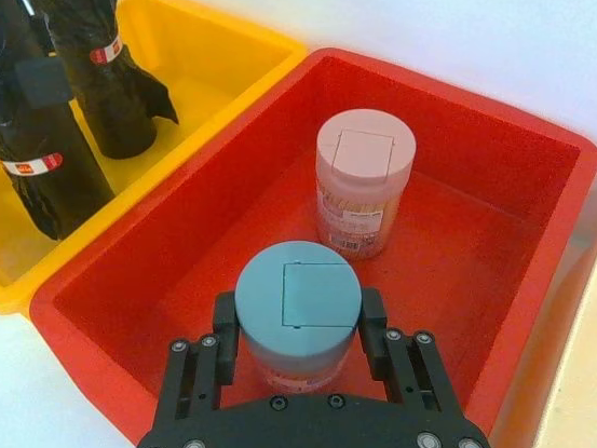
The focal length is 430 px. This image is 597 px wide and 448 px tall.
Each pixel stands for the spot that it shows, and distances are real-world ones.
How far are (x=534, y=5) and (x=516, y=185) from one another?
101 millimetres

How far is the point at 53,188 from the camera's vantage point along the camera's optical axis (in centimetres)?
23.3

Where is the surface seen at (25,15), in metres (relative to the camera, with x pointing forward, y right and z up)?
(0.179, -0.121, 0.092)

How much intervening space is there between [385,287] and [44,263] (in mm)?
183

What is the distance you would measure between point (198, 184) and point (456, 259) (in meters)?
0.163

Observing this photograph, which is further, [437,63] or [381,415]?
[437,63]

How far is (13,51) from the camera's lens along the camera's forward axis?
17.3cm

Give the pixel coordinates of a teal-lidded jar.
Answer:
[296,279]

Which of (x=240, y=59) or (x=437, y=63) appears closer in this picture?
(x=437, y=63)

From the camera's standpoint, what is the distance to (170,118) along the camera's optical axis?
0.335m

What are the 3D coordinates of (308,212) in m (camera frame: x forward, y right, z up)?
(0.291, 0.006, 0.008)

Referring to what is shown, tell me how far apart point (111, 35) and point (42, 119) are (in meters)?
0.078

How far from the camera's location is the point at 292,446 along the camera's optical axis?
93 mm

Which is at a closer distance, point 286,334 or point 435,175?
point 286,334

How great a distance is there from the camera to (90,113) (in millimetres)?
285

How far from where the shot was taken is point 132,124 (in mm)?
300

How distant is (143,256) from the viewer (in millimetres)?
219

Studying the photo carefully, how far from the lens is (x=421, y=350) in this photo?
136mm
